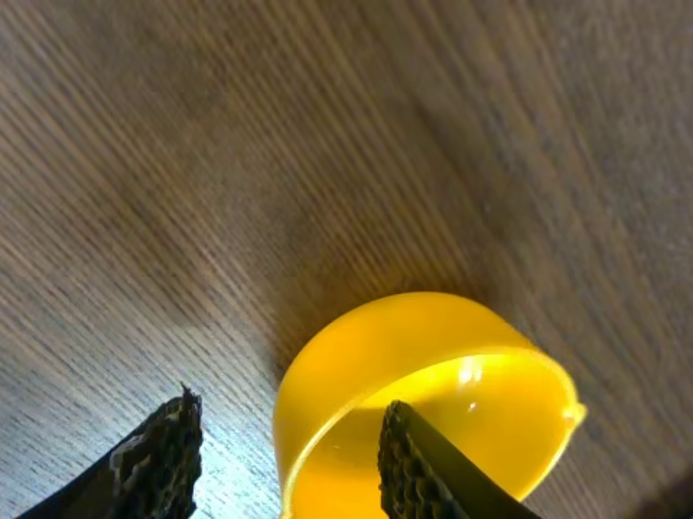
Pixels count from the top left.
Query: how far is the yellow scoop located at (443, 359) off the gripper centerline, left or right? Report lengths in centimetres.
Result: Just about 2.9 centimetres to the right.
